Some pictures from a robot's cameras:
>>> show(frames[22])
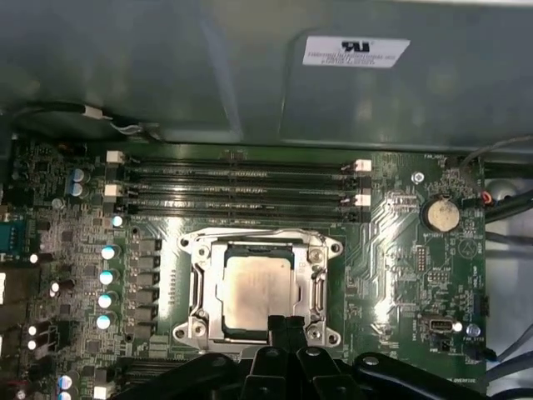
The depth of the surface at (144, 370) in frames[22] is 19.7 cm.
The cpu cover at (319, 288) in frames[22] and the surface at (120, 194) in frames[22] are 13.1 cm apart.
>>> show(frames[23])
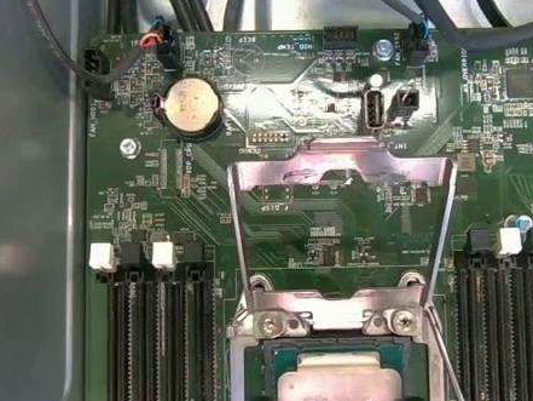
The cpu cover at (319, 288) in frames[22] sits 19.9 cm from the camera.
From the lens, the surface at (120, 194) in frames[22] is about 19.3 cm away.
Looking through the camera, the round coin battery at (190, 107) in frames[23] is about 17.7 cm away.
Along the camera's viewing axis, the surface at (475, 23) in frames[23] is 19.1 cm out.
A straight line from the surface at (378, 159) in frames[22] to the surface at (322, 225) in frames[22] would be 5.6 cm long.
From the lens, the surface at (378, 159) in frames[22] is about 21.2 cm away.
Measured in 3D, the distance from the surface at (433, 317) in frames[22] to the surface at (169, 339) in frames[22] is 16.1 cm.
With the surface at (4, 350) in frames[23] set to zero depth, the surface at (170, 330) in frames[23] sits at 3.5 cm.
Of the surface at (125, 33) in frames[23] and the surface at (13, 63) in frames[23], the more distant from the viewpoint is the surface at (125, 33) in frames[23].
